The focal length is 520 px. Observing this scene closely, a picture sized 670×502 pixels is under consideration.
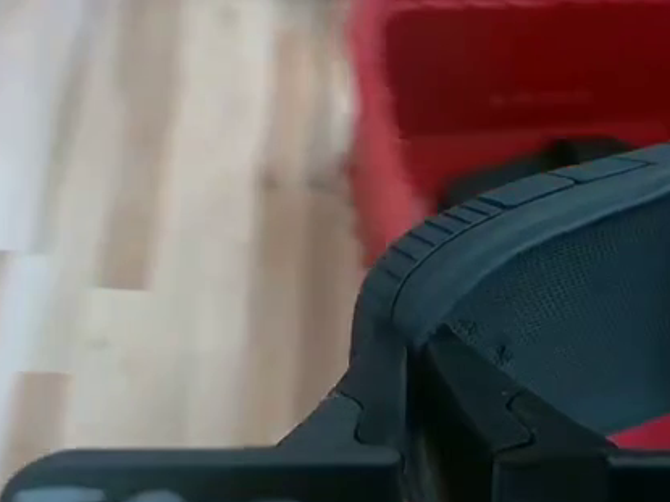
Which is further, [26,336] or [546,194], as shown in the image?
[26,336]

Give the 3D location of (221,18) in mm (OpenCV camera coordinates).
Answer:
(-122, -253, 578)

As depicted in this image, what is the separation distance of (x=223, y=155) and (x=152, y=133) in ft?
0.233

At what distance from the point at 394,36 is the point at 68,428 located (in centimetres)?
40.0

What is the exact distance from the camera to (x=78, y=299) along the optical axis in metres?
0.462

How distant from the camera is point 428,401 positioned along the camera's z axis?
89 mm

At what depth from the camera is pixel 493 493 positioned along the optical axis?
0.197 feet

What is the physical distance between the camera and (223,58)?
563mm

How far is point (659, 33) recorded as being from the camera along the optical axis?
442 millimetres

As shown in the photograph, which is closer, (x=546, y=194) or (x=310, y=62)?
(x=546, y=194)

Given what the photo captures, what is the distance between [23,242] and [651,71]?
23.76 inches

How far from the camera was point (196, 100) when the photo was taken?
0.541 meters

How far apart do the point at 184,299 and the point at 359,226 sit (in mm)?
180

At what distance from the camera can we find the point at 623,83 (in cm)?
50.6

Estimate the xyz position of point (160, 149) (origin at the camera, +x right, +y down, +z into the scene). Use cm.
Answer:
(-16.8, -9.9, 51.9)

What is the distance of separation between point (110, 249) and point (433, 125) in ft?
1.083

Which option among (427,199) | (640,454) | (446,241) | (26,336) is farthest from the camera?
(427,199)

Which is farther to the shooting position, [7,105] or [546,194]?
[7,105]

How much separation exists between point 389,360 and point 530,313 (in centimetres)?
8.1

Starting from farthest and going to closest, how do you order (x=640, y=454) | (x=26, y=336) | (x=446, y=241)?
(x=26, y=336)
(x=446, y=241)
(x=640, y=454)

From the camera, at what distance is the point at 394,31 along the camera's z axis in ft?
1.287

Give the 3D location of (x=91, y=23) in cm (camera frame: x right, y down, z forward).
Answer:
(-24.9, -23.3, 54.8)

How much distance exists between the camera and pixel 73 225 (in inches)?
18.98
